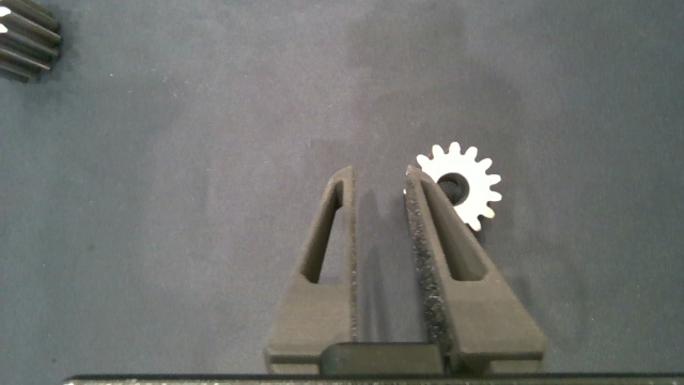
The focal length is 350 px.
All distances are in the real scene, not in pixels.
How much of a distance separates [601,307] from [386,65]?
0.16 meters

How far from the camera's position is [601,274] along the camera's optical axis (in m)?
0.16

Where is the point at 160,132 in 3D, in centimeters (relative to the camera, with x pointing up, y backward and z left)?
(3.6, -20.2, 10.9)

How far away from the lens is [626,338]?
0.525 ft

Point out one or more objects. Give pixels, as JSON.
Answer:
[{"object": "smaller gear", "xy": [460, 185]}]

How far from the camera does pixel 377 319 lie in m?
0.18

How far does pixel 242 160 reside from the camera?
19.3 centimetres

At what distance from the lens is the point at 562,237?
167 mm

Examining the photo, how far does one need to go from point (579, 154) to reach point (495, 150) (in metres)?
0.04

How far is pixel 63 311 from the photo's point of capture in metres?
0.20

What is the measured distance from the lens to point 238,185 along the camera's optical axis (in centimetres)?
19.3

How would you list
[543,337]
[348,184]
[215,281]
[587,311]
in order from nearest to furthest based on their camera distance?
1. [543,337]
2. [348,184]
3. [587,311]
4. [215,281]

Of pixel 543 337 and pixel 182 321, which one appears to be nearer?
pixel 543 337

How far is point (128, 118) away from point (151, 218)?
0.06 m

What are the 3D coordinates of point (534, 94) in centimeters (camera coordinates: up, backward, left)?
(4.9, -17.3, -9.4)

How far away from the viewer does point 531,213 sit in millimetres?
170

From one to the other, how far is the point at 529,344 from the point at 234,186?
164mm

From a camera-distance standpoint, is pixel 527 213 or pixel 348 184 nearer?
pixel 348 184
